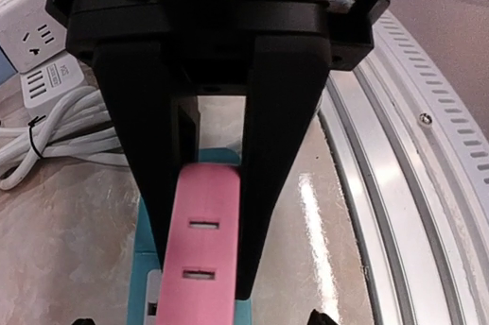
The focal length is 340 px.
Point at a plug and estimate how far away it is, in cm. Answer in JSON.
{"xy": [194, 300], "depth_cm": 6.8}
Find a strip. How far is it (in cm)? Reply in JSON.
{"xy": [140, 319], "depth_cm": 11.7}
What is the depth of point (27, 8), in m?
0.204
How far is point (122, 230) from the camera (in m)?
0.179
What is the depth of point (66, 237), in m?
0.180
